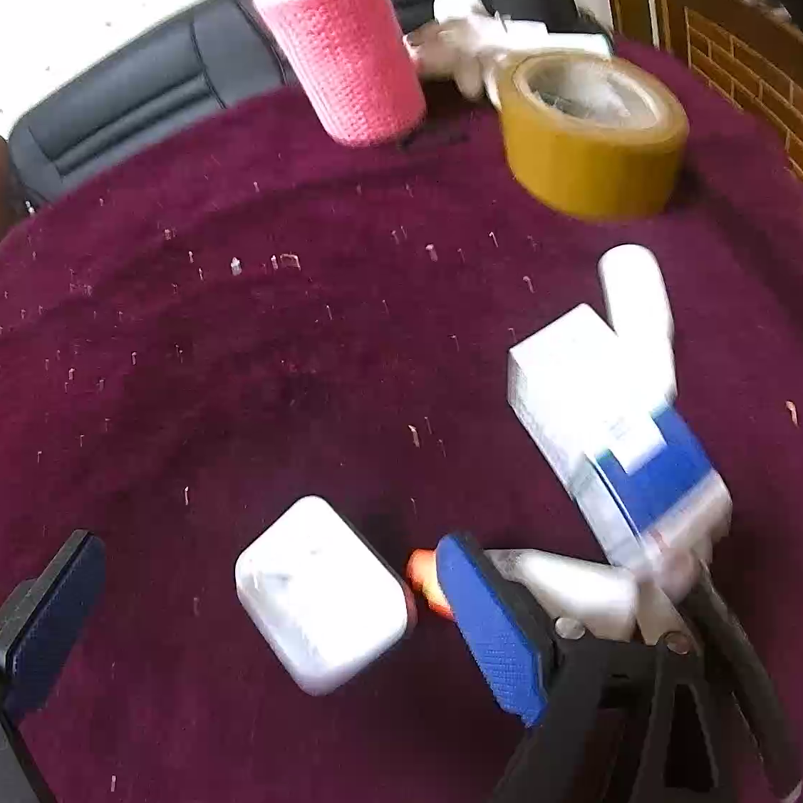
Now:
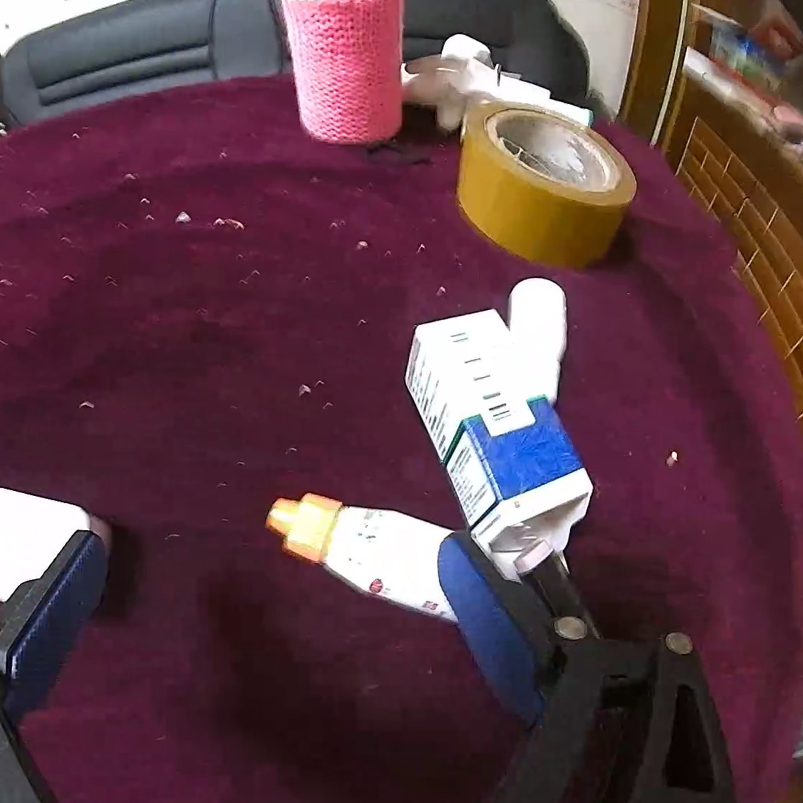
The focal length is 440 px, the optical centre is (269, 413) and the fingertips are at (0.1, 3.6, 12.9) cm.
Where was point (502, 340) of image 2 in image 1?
[610, 347]
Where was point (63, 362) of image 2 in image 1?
[152, 445]
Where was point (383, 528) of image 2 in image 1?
[525, 570]
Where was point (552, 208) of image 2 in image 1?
[614, 159]
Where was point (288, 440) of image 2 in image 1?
[407, 490]
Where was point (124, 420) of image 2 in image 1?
[230, 499]
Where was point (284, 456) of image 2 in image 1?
[407, 508]
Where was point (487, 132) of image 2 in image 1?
[519, 90]
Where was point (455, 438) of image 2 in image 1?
[578, 466]
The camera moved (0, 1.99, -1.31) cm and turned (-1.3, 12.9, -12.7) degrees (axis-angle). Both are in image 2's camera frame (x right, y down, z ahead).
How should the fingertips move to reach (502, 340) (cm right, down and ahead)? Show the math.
In image 1: (610, 347)
Lens distortion: too large to triangulate
Depth by eye ≈ 13.7 cm
Right of the camera ≈ 8.2 cm
Down from the camera ≈ -2.6 cm
Offset = (right, down, depth) - fingertips = (8.2, -2.6, 13.7) - (0.1, 3.6, 12.9) = (8.1, -6.2, 0.8) cm
Between the fingers? no
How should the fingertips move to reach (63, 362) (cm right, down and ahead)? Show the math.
In image 1: (152, 445)
Lens distortion: too large to triangulate
Depth by eye ≈ 20.7 cm
Right of the camera ≈ -10.6 cm
Down from the camera ≈ -2.6 cm
Offset = (right, down, depth) - fingertips = (-10.6, -2.6, 20.7) - (0.1, 3.6, 12.9) = (-10.7, -6.2, 7.8) cm
Between the fingers? no
